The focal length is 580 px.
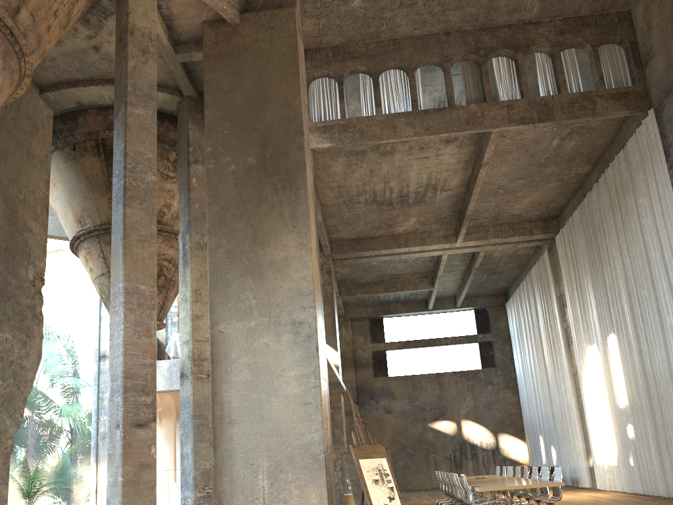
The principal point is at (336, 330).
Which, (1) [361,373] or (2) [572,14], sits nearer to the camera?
(2) [572,14]

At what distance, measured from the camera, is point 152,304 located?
209 inches

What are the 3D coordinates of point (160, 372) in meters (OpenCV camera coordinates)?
(-4.06, 0.96, 13.30)

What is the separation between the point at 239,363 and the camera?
18.7 ft

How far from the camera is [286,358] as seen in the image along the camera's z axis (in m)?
5.68

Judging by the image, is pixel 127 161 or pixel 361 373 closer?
pixel 127 161

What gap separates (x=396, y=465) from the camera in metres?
28.3

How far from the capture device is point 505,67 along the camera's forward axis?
46.8 feet

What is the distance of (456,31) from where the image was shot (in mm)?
14203

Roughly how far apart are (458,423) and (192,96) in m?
23.5

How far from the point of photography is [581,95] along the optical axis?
44.4 feet

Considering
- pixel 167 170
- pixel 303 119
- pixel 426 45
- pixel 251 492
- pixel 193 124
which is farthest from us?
pixel 426 45

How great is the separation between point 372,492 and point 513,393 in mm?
24738

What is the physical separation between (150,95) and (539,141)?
12.3m

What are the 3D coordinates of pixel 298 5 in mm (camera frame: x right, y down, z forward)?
(-455, -3916, 6961)

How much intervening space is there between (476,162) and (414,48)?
11.3 ft

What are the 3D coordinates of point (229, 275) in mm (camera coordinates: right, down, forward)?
(-1103, -569, 5930)

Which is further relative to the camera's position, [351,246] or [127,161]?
[351,246]

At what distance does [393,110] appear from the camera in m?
14.2

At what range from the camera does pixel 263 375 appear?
566 centimetres

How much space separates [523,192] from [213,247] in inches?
575

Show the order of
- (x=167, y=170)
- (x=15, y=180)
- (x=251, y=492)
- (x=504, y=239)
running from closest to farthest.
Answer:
(x=251, y=492) < (x=15, y=180) < (x=167, y=170) < (x=504, y=239)

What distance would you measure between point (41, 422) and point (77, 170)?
44098 mm
